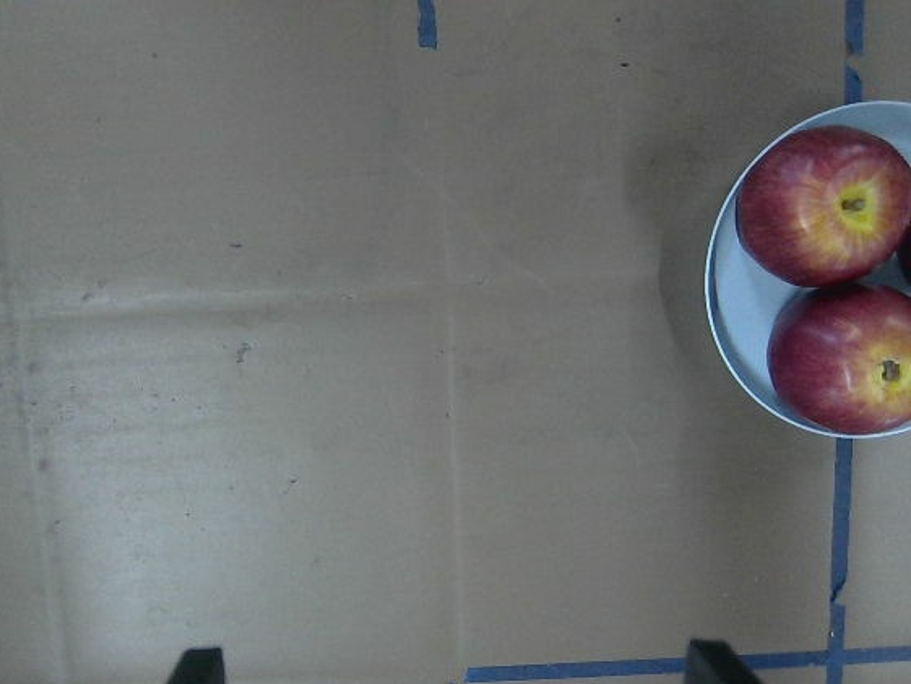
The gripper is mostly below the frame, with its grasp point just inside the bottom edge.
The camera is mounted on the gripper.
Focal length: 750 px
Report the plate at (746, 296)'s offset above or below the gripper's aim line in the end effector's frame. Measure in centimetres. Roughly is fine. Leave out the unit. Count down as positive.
-9
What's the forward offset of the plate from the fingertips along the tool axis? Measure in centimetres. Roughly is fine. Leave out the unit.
28
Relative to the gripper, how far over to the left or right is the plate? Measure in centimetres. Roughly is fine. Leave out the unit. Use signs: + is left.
-19
